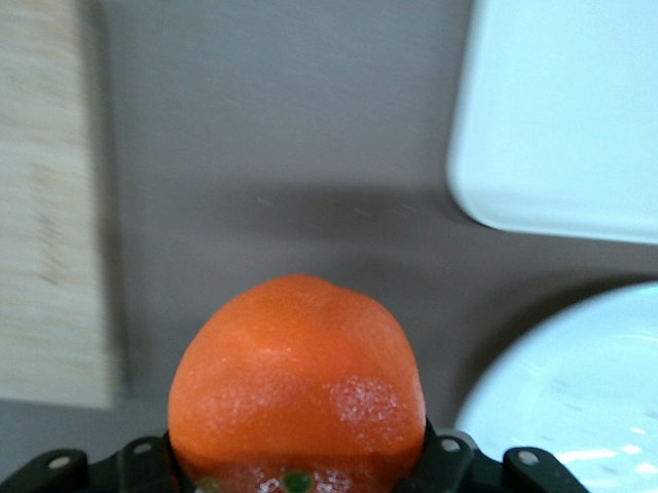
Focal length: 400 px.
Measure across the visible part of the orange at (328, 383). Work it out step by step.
Real span ≈ 6.7 cm
Edges: (173, 383), (419, 383)
Span in the image = 419 - 173 = 246 px
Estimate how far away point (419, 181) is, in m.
0.21
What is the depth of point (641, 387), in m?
0.25
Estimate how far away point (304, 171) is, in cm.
21.5
